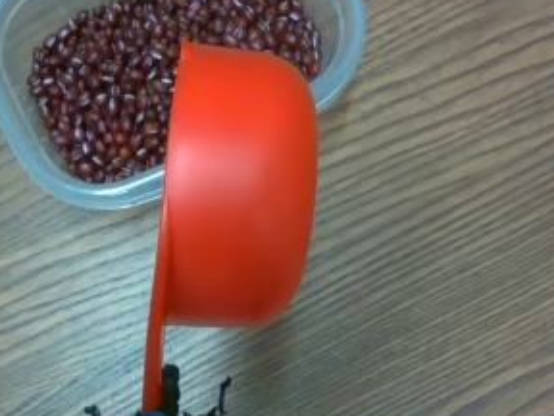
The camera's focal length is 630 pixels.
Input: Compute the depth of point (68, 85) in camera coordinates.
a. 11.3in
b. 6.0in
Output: a. 11.3in
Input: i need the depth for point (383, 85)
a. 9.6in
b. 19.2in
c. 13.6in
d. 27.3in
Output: c. 13.6in
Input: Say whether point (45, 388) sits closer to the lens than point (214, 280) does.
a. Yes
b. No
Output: b. No
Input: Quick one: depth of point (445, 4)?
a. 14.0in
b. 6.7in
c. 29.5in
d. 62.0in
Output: a. 14.0in
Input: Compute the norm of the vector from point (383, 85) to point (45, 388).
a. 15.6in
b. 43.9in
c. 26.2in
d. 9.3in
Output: d. 9.3in
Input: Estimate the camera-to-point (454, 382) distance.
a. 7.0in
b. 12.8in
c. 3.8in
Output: b. 12.8in
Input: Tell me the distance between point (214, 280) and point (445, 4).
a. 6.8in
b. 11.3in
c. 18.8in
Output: b. 11.3in
